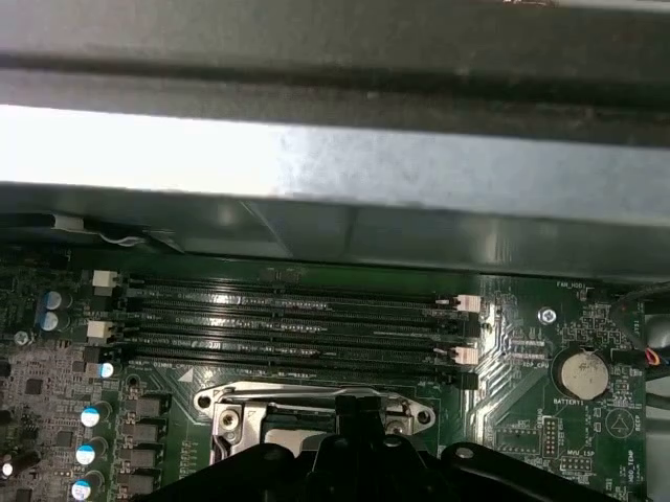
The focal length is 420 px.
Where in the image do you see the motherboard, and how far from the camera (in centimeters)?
(522, 417), 17.7 centimeters

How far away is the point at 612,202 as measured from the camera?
35mm

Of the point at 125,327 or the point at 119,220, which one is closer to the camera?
the point at 119,220

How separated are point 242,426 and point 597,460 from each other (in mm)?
151

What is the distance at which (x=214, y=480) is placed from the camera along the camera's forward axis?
93 mm

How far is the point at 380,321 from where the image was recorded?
0.179 m

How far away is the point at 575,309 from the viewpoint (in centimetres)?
18.1

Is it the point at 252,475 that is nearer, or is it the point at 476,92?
the point at 476,92

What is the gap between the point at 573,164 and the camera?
35 millimetres

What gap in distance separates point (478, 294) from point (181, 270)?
0.131 m

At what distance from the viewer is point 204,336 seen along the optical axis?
0.588ft

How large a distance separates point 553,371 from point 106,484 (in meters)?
0.196

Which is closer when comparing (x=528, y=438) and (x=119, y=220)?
(x=119, y=220)

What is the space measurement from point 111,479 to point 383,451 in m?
0.131

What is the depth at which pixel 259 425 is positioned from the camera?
0.557 feet

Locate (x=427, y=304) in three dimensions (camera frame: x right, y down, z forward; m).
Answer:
(0.041, 0.021, 0.179)

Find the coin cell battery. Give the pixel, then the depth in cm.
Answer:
(579, 372), 17.3 cm

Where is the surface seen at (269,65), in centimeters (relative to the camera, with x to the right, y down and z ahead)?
(-0.5, -1.6, 3.5)

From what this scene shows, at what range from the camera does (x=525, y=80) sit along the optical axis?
0.114 ft
